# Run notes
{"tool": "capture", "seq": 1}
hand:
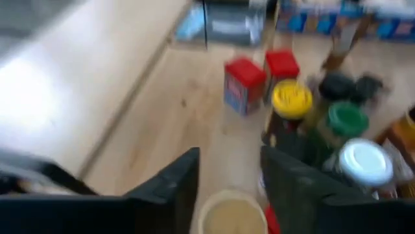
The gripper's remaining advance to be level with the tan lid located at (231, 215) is forty-six millimetres.
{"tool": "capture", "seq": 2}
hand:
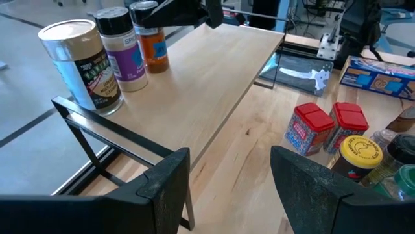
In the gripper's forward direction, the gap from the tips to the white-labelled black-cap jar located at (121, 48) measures one hundred ninety-nine millimetres.
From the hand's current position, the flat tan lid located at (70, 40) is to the left.
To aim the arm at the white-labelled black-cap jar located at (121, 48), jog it one hundred twenty-nine millimetres left and forty-eight millimetres up.
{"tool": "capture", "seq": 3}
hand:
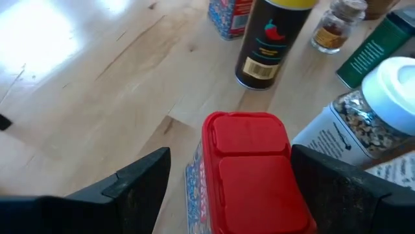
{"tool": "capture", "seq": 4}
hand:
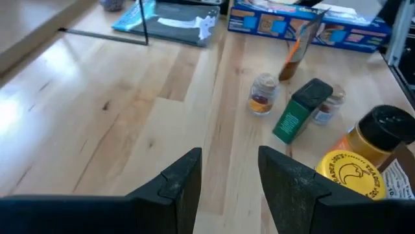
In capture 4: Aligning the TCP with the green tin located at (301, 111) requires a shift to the right.
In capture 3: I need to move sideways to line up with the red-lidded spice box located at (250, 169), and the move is eight millimetres right.
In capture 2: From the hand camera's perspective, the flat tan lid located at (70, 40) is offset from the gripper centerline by fifty-eight millimetres up.
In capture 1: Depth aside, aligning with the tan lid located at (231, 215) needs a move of ten millimetres right and eighty-six millimetres down.
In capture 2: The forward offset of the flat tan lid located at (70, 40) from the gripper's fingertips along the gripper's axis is one hundred thirty-three millimetres.
